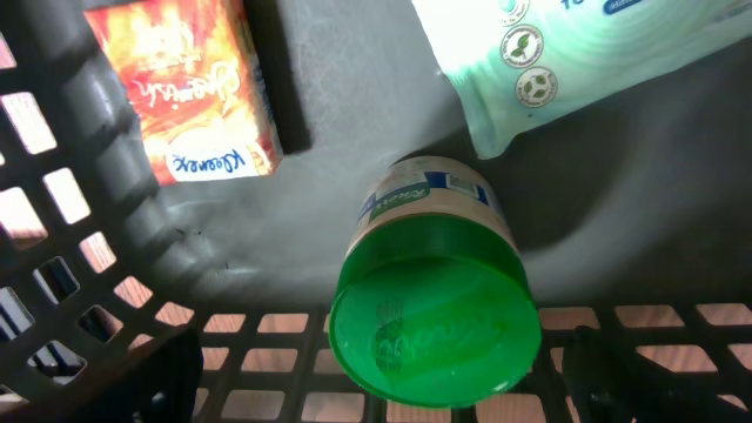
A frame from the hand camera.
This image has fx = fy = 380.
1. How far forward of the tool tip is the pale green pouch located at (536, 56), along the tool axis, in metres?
Approx. 0.07 metres.
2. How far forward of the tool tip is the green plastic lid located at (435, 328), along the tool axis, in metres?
Approx. 0.02 metres.
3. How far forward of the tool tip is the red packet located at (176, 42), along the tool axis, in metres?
Approx. 0.08 metres.
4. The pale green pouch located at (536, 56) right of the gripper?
Yes.
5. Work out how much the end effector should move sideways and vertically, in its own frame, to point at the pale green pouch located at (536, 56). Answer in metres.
Right by 0.06 metres; up by 0.06 metres.
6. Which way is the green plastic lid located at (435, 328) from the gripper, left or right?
Right.
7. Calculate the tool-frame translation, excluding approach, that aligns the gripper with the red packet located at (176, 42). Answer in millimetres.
Left by 73 millimetres; up by 67 millimetres.
